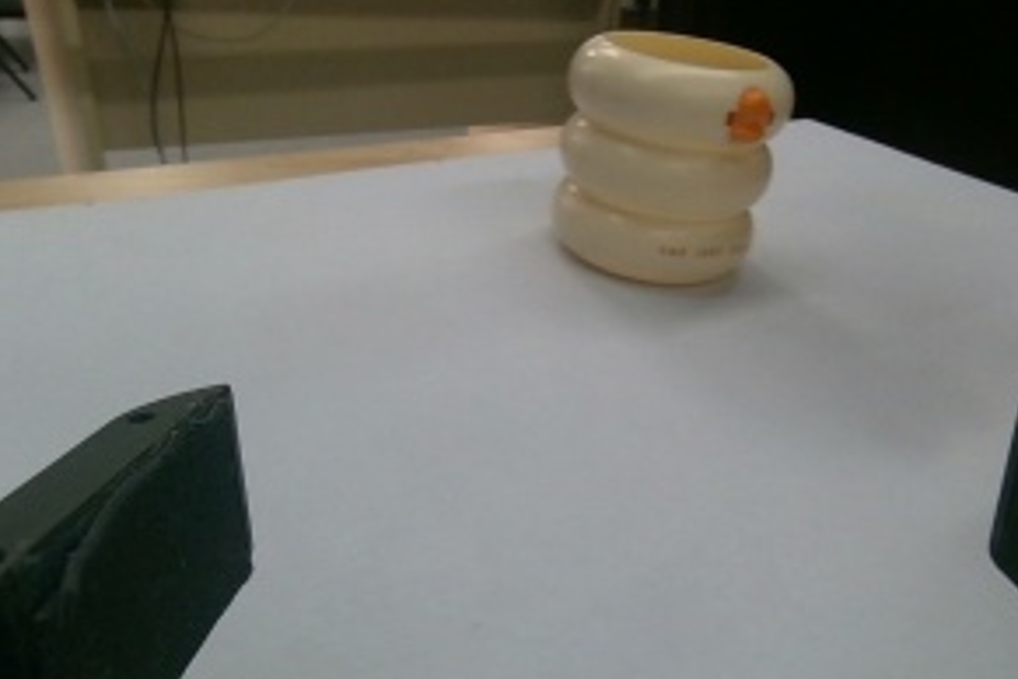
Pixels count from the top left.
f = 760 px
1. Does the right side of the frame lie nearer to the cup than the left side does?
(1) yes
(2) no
(1) yes
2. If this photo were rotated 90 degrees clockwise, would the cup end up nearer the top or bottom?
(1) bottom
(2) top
(1) bottom
